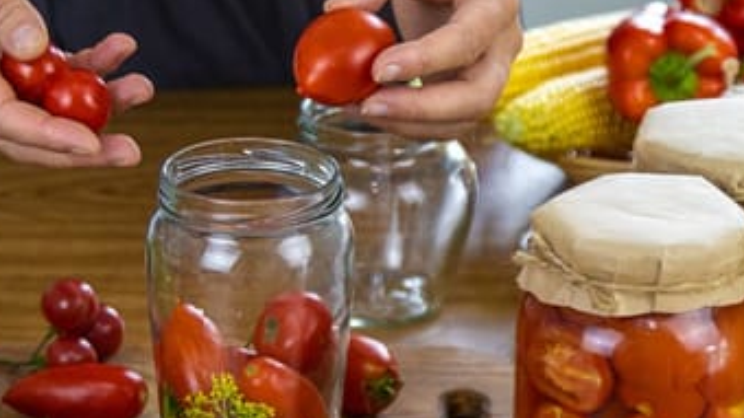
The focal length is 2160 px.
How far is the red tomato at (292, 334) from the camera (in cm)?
141.1
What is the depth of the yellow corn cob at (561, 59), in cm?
205.3
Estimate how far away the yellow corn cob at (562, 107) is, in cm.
193.8
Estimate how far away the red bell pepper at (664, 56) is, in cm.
203.3
